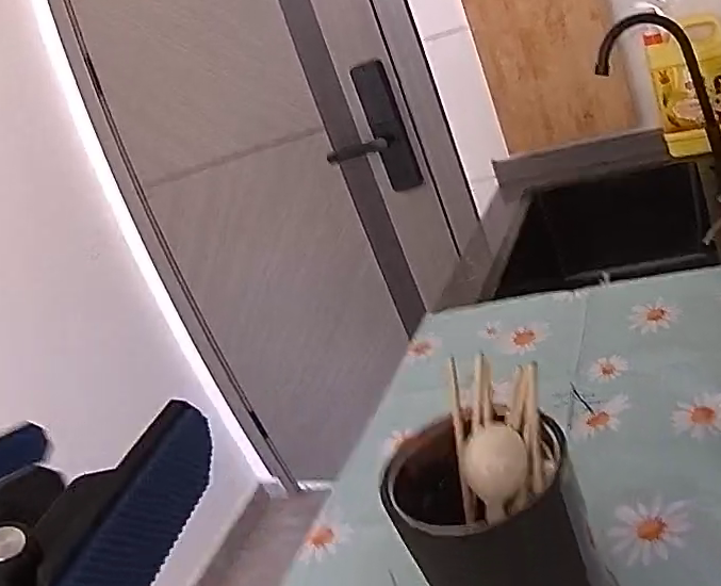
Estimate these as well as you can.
Prompt: I want to know how far the point at (673, 245) is from the camera. Report lengths in cm. A rough figure will do. Spell it out.
Response: One hundred nine centimetres

Prompt: what is distance of the point at (231, 192) to the camera
Report lengths in cm. A rough figure will do. Spell it out.
Response: One hundred fifty-five centimetres

Prompt: Which is farther away in this picture, the point at (87, 131) or the point at (218, 29)?
Response: The point at (87, 131)

Prompt: Tell me by how much the point at (318, 450) is farther from the camera than the point at (529, 207). Report lengths in cm. A rough figure will do. Spell it out.
Response: Eighty-three centimetres

Prompt: How far is the point at (318, 450) away from the point at (492, 414)? Report lengths in cm. A rough figure will do. Spell it out.
Response: One hundred sixty-one centimetres

Prompt: Could you work out the distance between the point at (218, 29) and the point at (673, 245)? Report lengths in cm. A rough figure will do. Spell it out.
Response: One hundred five centimetres

Prompt: What depth would a depth sensor at the camera report for the point at (492, 414)? Report lengths in cm. A rough figure will do. Spell it out.
Response: Thirty-eight centimetres

Prompt: How far is the point at (87, 131) from the point at (529, 207)? Report lengths in cm. A rough figure will do. Spell it out.
Response: One hundred nineteen centimetres

